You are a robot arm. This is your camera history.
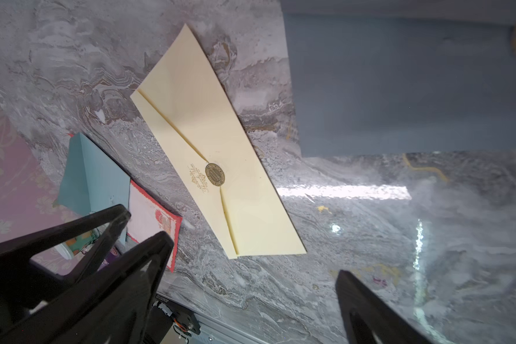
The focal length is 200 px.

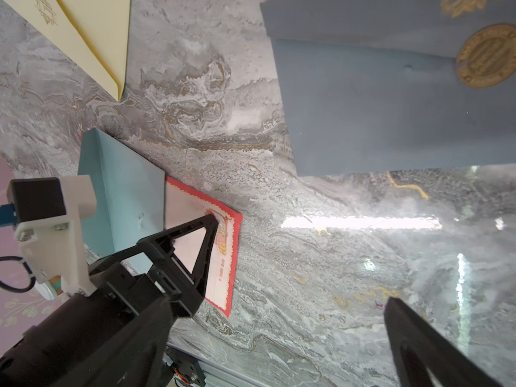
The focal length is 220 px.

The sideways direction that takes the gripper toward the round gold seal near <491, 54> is right.
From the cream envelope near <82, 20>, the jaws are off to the right as seen in the photo.
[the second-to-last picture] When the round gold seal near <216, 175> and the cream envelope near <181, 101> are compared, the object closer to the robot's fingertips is the round gold seal.
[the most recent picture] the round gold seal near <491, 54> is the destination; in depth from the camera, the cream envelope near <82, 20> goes closer
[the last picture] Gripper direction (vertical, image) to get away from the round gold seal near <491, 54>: down.
